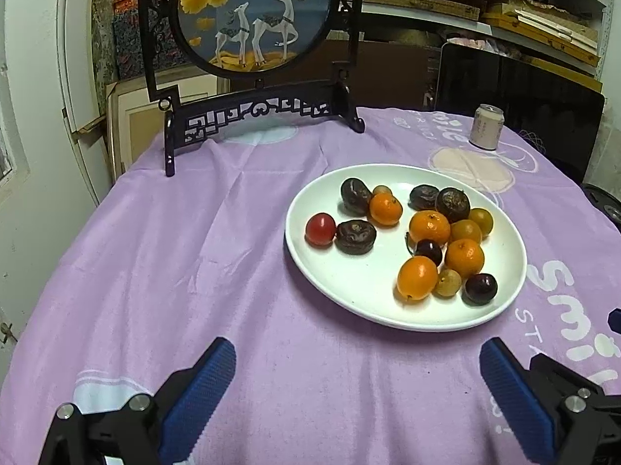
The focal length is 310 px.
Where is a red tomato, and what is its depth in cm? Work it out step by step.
Position in the image: (321, 227)
Edge pixels: (320, 212), (320, 246)
Size in pixels = 246 - 212 = 34 px
Real size ≈ 3.3 cm
Distance = focal length * real size / size in pixels = 310 * 3.3 / 34 = 30.1 cm
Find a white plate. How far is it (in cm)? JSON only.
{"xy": [360, 283], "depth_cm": 28.1}
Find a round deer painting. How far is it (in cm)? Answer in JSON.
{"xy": [252, 4], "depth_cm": 36.2}
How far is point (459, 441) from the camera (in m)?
0.183
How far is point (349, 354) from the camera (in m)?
0.235
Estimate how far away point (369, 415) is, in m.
0.197
